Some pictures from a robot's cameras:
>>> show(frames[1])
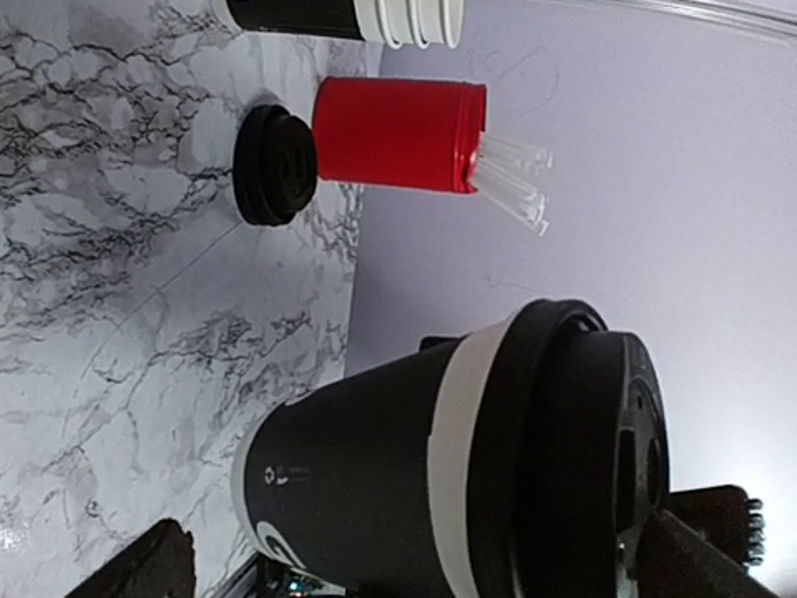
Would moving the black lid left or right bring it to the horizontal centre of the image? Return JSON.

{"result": "right"}

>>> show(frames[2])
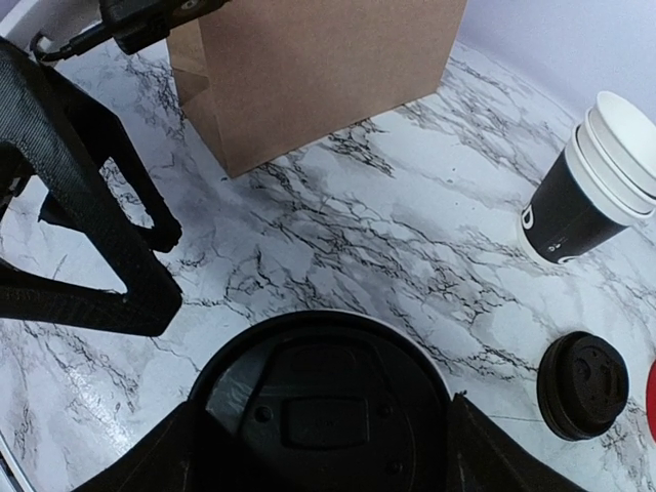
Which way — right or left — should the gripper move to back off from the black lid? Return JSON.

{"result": "left"}

